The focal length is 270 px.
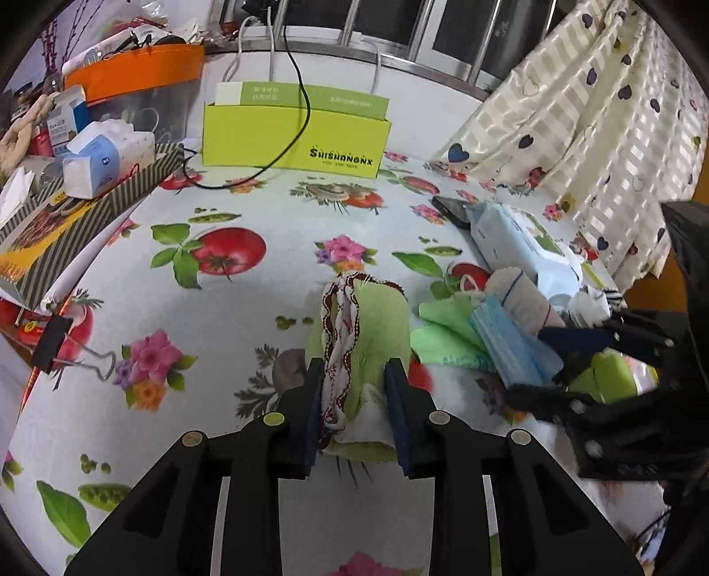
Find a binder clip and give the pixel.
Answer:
(56, 345)

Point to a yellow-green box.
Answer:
(251, 136)

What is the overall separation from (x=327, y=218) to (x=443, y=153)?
405 millimetres

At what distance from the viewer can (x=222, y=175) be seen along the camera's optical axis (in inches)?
12.26

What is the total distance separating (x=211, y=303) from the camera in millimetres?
173

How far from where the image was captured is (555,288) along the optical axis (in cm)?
20.8

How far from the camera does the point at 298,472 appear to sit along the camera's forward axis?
0.206 feet

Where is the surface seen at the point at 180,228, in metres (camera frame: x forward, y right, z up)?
(0.220, -0.167, 0.067)

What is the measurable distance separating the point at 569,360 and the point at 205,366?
0.933 ft

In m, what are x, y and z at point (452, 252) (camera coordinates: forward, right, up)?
(0.290, 0.112, 0.050)

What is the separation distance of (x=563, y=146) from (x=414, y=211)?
0.50 m

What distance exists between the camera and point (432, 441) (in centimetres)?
7.0

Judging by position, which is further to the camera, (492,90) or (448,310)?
(492,90)

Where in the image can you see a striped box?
(88,212)

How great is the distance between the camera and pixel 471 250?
307 millimetres

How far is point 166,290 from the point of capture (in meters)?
0.17

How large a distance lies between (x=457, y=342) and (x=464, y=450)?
137 mm

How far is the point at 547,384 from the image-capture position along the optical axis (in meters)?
0.15

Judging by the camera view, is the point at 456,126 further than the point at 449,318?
Yes

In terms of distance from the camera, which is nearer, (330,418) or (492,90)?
(330,418)
